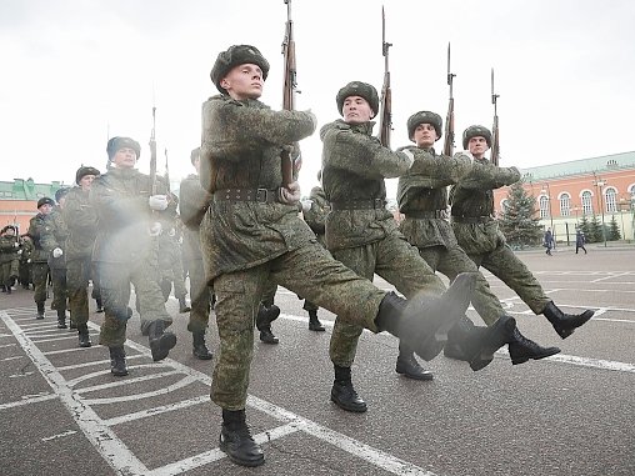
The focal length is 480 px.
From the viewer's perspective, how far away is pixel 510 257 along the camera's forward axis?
4.55m

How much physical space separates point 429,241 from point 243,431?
2413mm

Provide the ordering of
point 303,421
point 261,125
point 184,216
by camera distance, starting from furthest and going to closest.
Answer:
1. point 184,216
2. point 303,421
3. point 261,125

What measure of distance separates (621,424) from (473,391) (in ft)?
3.36

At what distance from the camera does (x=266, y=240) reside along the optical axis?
105 inches

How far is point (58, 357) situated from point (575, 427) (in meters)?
5.44

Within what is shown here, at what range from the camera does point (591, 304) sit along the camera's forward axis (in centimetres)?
828

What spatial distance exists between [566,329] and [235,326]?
2848 mm

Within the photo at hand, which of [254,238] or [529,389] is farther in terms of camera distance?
[529,389]

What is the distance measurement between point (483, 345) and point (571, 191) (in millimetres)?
70343

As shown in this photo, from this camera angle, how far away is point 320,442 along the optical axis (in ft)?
9.05

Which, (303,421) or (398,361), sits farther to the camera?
(398,361)

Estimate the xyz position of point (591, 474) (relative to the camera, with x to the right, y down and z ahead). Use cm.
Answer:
(131, 113, 223)

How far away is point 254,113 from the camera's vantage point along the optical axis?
99.7 inches

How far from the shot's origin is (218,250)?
2781 millimetres

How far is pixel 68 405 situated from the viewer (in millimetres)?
3760

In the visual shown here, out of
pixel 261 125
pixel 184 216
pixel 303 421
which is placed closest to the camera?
pixel 261 125

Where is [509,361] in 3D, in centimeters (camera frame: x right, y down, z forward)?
(183, 118, 448)

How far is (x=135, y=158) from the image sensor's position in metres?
5.27

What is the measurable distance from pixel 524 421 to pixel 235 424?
1.78 m

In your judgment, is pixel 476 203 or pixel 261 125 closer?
pixel 261 125

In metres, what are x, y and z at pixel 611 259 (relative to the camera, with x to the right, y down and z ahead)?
(13.94, 1.00, 22.05)

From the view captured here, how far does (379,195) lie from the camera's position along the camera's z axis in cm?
369
